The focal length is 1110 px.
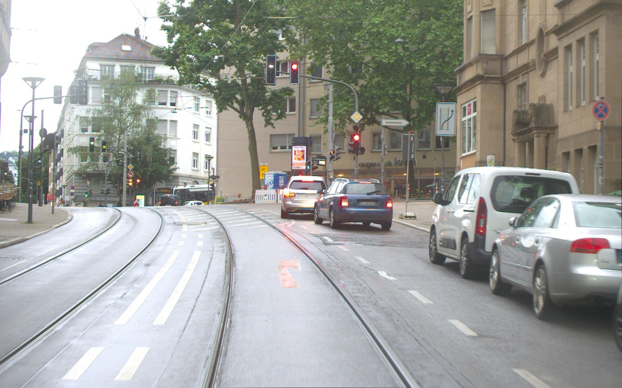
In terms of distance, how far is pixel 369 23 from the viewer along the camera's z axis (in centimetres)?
7107

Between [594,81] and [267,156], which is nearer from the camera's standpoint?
[594,81]

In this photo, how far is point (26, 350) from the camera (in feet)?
31.3

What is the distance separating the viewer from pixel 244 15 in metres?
79.4

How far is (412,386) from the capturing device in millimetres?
8005

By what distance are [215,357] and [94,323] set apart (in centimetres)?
233

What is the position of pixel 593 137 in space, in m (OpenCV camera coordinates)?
(7.98, -1.47, 31.12)

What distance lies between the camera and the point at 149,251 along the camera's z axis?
20800 mm

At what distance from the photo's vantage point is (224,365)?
8.88 m

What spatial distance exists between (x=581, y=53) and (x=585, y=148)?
10.3ft

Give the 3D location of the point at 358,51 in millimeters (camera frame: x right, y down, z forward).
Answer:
(3349, -9378, 75551)

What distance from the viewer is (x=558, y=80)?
38.0 meters

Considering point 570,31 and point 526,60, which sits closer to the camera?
point 570,31

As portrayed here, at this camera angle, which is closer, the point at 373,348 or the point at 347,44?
the point at 373,348

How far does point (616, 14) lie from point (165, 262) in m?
15.8

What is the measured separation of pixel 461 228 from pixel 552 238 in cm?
616

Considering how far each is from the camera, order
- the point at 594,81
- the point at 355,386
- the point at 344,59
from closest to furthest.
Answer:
the point at 355,386 < the point at 594,81 < the point at 344,59

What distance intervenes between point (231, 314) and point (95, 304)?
173 cm

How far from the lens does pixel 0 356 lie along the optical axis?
9061 mm

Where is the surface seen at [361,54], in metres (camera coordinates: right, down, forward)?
(3.64, -9.36, 77.18)

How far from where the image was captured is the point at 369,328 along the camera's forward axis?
35.6 feet

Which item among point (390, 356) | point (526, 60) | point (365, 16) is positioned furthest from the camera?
point (365, 16)

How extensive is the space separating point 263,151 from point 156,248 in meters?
57.8
